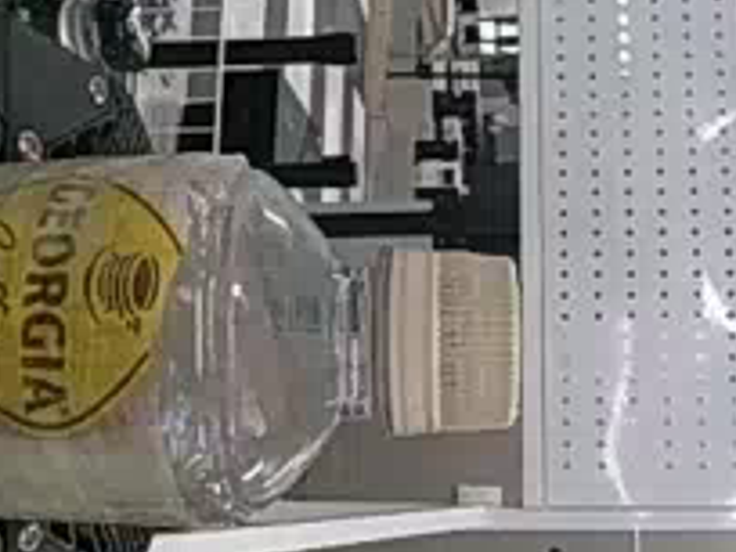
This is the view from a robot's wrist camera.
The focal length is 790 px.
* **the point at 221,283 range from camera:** 0.108 metres.
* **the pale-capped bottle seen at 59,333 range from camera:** 0.105 metres.
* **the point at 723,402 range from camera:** 0.539 metres.
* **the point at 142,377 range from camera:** 0.104 metres.
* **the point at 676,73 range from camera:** 0.598 metres.
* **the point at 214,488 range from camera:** 0.111 metres.
